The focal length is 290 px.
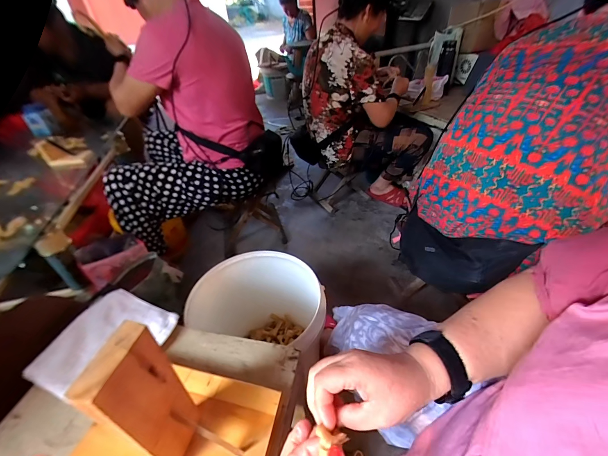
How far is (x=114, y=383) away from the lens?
0.20m

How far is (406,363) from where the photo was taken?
0.29 meters

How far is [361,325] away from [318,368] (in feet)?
0.57

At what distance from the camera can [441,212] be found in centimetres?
68.0

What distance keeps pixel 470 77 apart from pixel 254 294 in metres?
1.51

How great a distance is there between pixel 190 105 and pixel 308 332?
0.76 meters

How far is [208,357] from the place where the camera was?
42.4cm

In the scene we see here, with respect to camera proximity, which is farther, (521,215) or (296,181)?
(296,181)

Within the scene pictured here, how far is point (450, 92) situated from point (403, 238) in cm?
115.6

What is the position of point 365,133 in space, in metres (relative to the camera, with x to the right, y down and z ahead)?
(0.253, -0.388, 1.177)

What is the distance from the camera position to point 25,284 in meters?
1.08

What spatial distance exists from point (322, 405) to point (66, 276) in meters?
0.98

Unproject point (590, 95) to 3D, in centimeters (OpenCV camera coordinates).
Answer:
(46.2, -21.4, 45.9)

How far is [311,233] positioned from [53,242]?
2.903 feet

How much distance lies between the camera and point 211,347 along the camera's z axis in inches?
17.12

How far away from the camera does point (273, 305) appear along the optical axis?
2.746 ft

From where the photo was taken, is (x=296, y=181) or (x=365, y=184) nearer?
(x=365, y=184)

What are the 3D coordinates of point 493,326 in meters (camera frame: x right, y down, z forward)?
(0.208, 0.108, 0.313)

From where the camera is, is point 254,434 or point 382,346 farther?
point 382,346

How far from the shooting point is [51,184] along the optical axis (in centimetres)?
111.8

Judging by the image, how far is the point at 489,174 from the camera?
56.9cm

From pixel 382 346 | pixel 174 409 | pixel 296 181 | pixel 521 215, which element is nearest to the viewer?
pixel 174 409

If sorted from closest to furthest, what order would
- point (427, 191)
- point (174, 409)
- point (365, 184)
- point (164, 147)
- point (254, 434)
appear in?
point (174, 409)
point (254, 434)
point (427, 191)
point (164, 147)
point (365, 184)
